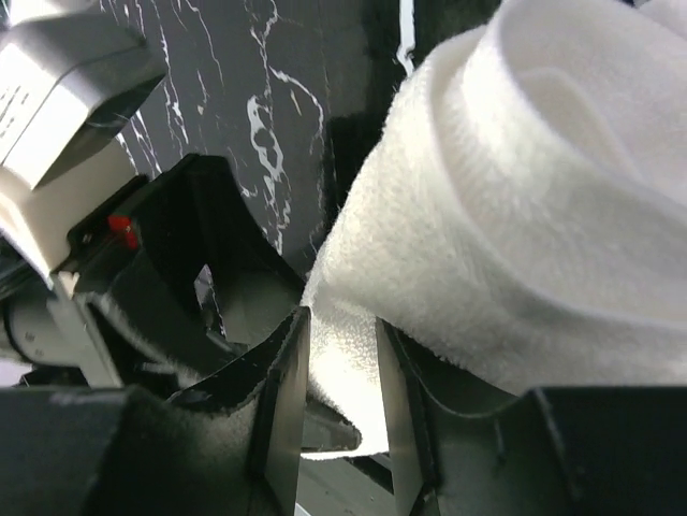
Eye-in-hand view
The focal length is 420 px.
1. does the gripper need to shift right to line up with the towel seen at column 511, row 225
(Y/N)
Y
